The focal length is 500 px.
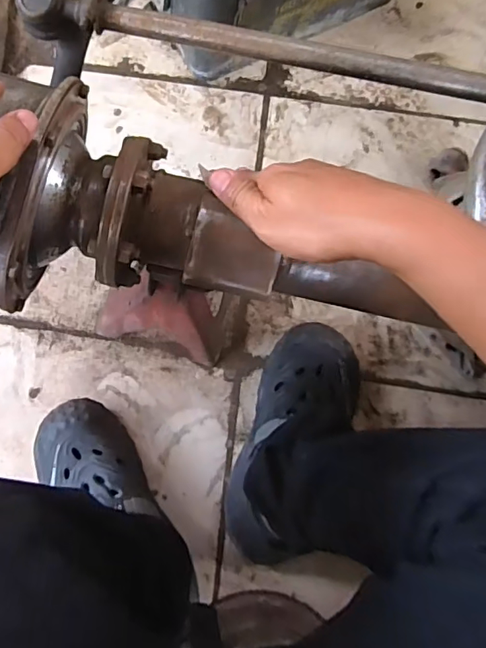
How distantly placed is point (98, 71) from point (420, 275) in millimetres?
626

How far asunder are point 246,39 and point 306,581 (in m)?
0.618

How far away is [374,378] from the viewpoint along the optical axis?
72.9 cm

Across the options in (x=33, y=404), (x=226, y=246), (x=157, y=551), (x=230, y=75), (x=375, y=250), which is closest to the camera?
(x=375, y=250)

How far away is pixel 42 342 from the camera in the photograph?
66.2cm

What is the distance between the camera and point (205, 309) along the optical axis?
0.603m

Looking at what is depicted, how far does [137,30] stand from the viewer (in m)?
0.375

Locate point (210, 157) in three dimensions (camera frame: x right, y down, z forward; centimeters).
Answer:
(-5.0, -25.1, 72.2)

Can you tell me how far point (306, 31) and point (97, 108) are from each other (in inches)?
13.52

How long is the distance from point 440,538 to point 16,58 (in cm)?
77.0

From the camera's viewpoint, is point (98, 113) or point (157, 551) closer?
point (157, 551)

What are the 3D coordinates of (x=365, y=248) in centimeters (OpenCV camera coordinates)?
(6.5, -4.4, 28.6)

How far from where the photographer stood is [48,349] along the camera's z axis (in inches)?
26.04

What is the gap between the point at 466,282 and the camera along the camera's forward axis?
267mm

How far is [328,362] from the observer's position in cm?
66.3

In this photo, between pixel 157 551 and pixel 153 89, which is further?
pixel 153 89

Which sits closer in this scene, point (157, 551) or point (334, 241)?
point (334, 241)

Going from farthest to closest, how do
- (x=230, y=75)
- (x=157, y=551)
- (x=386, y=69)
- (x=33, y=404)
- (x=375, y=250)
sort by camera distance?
(x=230, y=75), (x=33, y=404), (x=157, y=551), (x=386, y=69), (x=375, y=250)

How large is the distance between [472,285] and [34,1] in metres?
0.377

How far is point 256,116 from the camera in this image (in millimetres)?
733

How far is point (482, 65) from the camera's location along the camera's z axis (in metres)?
0.786

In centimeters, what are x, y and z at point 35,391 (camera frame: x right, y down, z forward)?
(-27.3, 8.5, 65.4)

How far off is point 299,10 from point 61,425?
0.639m
